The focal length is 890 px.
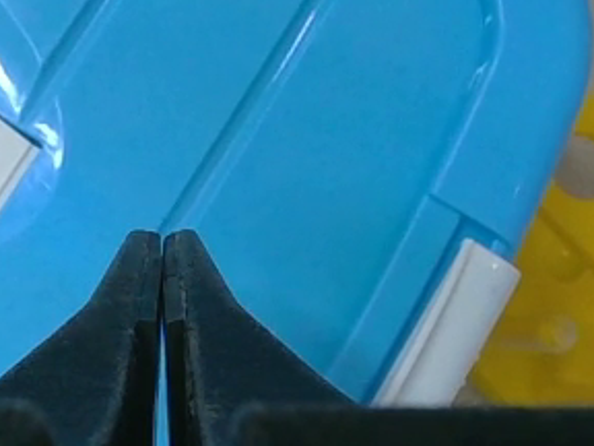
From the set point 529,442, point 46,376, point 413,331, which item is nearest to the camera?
point 529,442

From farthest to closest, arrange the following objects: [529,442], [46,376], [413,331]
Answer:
[413,331], [46,376], [529,442]

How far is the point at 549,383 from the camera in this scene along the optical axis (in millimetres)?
337

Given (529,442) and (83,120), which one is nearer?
(529,442)

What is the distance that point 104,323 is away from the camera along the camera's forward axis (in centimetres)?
10.0

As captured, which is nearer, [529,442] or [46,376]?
[529,442]

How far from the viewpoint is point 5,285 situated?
0.182 m

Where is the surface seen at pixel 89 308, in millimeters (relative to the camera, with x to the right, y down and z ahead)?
(-25, 10, 105)

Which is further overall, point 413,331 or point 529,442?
point 413,331

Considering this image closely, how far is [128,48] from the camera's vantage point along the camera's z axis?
19.2cm

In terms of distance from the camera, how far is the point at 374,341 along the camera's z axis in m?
0.187

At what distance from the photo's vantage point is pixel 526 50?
198mm

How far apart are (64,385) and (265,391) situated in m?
0.019

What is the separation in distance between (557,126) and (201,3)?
0.081 m

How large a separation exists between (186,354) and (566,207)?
0.223 metres

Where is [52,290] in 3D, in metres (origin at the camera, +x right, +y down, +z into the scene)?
(-0.051, 0.014, 0.182)

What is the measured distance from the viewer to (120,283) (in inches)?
4.49

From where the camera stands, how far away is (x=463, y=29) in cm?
20.2

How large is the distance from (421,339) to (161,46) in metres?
0.083

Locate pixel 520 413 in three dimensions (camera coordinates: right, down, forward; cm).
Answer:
(0.8, 0.7, 3.6)

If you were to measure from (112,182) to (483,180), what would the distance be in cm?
7.8

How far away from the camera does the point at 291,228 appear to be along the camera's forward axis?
0.627ft

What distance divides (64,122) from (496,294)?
0.096 m
